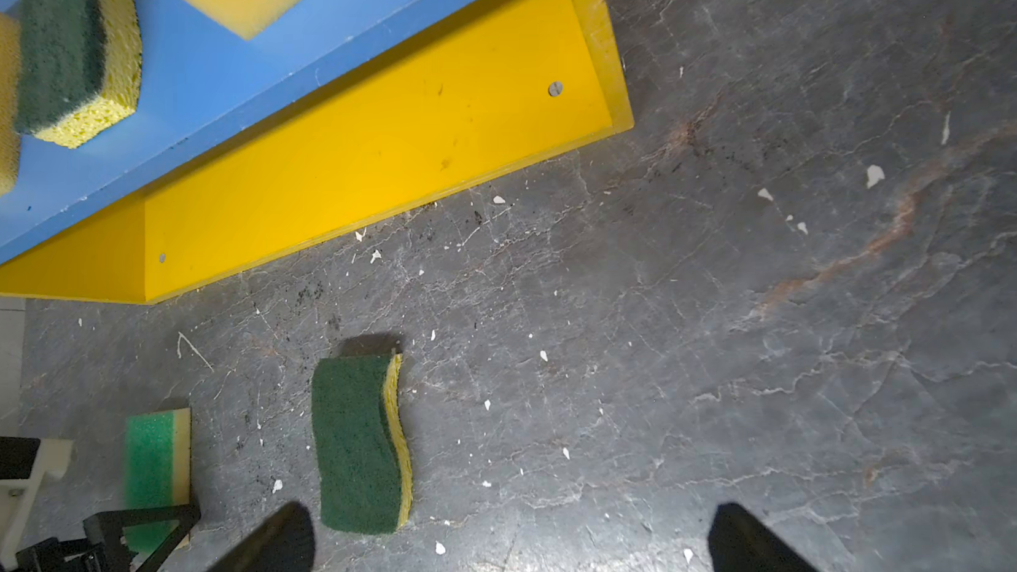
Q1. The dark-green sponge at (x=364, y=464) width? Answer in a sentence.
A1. The real-world width of the dark-green sponge at (x=364, y=464) is close to 6.6 cm.

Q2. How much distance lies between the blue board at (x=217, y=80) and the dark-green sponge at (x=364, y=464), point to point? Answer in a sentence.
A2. The actual distance between the blue board at (x=217, y=80) and the dark-green sponge at (x=364, y=464) is close to 22.5 cm.

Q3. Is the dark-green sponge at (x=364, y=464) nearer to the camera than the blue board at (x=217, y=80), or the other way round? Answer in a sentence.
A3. Looking at the blue board at (x=217, y=80) and the dark-green sponge at (x=364, y=464), what sits nearer the lens is the blue board.

